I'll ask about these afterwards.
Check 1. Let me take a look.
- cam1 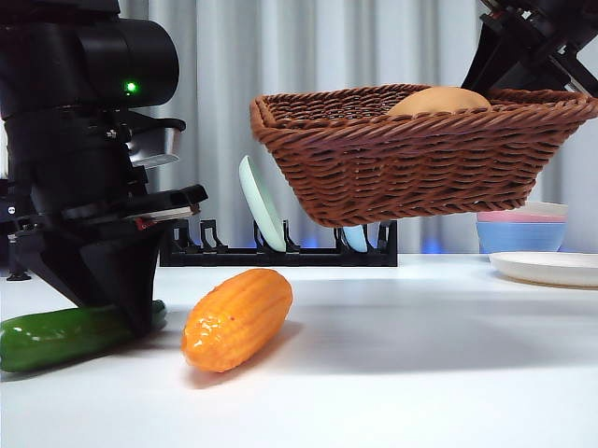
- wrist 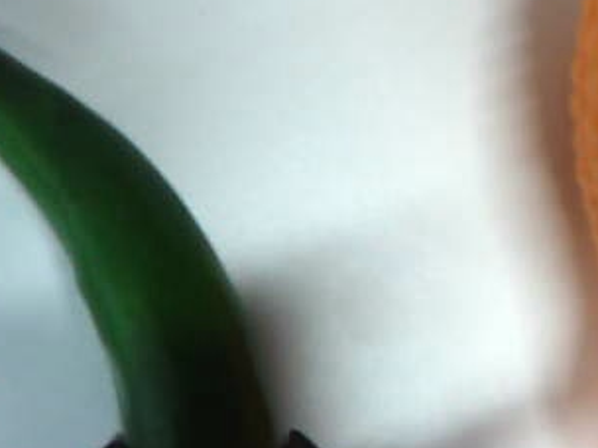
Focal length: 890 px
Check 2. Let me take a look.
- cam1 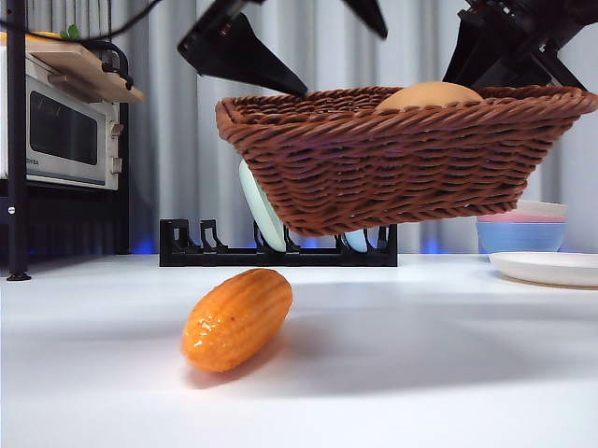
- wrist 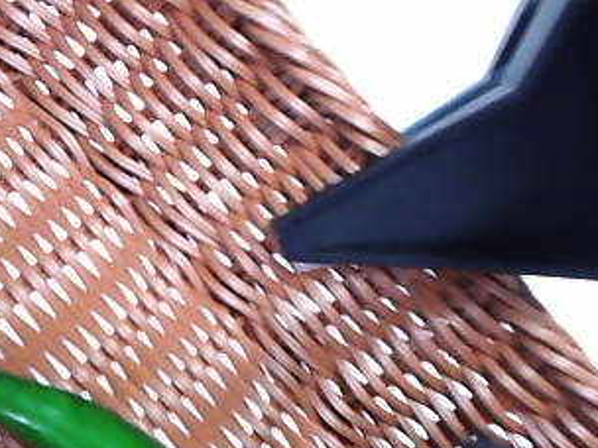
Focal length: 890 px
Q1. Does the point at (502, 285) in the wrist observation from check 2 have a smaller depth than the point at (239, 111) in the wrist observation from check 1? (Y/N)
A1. N

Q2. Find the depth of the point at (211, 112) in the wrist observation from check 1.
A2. 14 cm

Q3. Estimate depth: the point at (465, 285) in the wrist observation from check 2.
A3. 23 cm

